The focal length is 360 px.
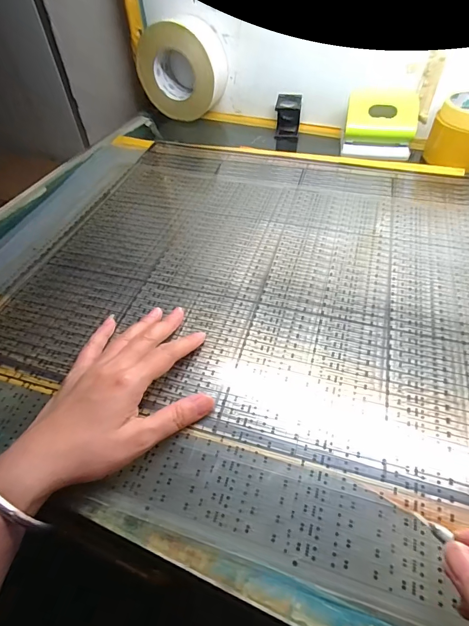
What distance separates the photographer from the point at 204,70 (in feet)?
1.933

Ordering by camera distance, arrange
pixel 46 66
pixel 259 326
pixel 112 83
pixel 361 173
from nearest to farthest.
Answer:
pixel 259 326 → pixel 361 173 → pixel 112 83 → pixel 46 66

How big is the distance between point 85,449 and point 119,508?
50 mm

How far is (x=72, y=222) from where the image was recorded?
464 millimetres

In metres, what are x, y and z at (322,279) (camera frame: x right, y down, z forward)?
(0.091, -0.035, 0.374)

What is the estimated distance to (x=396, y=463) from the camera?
251mm

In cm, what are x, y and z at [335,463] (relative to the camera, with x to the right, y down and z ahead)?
(7.1, 10.5, 25.3)

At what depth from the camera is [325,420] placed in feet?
0.895

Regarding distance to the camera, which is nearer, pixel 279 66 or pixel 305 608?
pixel 305 608

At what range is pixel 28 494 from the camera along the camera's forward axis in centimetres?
21.8

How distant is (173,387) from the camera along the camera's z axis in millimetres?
299

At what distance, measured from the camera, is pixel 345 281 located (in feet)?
1.217

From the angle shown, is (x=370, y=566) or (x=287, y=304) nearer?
(x=370, y=566)

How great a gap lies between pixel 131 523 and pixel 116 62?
934 mm

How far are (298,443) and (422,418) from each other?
9.6 centimetres

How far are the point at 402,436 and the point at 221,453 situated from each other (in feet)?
0.433

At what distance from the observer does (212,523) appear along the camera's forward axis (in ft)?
0.769

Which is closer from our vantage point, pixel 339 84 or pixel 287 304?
pixel 287 304

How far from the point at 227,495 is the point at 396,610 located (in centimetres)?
11.4

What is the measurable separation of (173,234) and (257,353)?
0.199 meters

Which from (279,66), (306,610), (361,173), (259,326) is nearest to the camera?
(306,610)

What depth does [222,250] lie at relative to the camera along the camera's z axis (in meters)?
0.412

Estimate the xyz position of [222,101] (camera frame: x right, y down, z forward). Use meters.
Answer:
(-0.023, -0.390, 0.668)
